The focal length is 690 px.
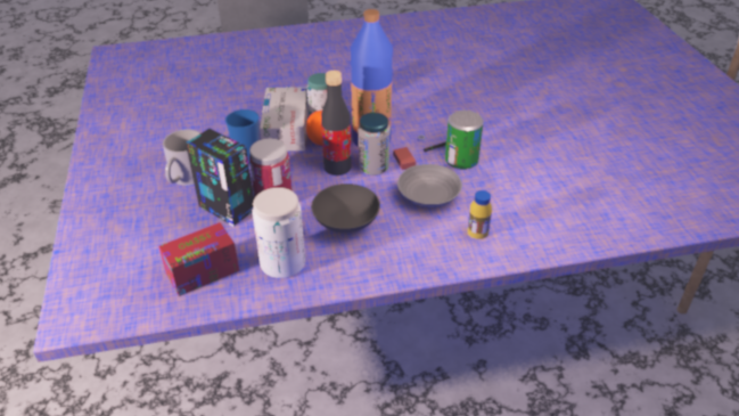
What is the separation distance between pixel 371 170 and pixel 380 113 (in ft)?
0.401

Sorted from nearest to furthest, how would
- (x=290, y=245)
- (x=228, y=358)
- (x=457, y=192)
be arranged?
(x=290, y=245) < (x=457, y=192) < (x=228, y=358)

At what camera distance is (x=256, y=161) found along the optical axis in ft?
4.343

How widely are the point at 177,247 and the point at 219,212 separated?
172 mm

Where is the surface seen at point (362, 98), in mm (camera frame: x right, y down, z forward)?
(-15, -234, 1472)

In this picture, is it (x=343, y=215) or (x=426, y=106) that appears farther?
(x=426, y=106)

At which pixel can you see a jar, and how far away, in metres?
[279,233], 1.178 metres

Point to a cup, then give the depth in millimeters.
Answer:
(245,132), 1451 millimeters

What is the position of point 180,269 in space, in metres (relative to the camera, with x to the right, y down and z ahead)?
(-0.328, 0.106, 1.188)

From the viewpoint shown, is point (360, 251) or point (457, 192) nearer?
point (360, 251)

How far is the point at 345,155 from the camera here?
1.459 m

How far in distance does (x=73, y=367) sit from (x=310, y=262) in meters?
0.973

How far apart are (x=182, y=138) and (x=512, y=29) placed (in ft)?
3.413

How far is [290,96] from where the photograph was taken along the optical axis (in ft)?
5.290

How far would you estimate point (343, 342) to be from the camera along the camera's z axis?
193.8cm

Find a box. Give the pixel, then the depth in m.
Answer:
(285, 116), 1.546 m

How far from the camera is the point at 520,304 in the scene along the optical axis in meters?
2.043

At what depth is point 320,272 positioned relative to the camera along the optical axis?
1.266m

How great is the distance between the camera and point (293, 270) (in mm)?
1247

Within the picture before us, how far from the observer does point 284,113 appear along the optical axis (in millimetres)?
1557
